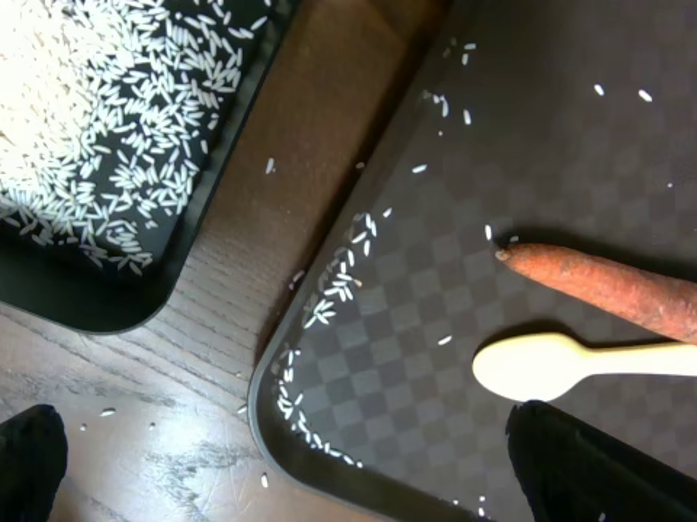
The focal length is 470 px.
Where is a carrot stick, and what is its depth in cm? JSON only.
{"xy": [691, 312], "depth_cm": 20.9}
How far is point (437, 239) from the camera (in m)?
0.201
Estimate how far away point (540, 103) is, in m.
0.192
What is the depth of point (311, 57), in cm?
18.2
